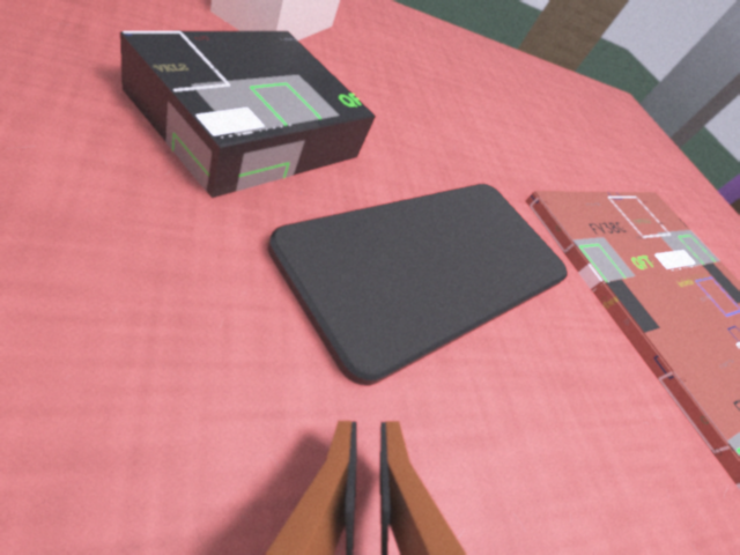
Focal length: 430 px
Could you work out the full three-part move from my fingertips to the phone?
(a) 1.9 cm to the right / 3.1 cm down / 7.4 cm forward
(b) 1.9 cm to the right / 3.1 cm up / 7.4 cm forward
(b) 1.9 cm to the right / 3.1 cm up / 7.4 cm forward
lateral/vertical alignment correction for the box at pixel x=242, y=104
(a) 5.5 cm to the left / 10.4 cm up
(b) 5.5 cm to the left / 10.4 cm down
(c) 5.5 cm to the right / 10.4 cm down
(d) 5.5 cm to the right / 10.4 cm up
(a) 5.5 cm to the left / 10.4 cm up
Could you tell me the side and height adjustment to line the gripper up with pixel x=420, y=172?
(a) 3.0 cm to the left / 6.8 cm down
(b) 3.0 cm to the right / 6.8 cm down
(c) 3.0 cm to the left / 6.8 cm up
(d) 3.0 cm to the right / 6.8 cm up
(d) 3.0 cm to the right / 6.8 cm up
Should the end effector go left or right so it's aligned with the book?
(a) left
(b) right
(b) right
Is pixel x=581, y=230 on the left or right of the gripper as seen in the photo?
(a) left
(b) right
(b) right
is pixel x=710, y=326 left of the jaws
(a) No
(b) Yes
(a) No
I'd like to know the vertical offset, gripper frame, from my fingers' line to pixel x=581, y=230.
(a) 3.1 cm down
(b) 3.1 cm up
(b) 3.1 cm up
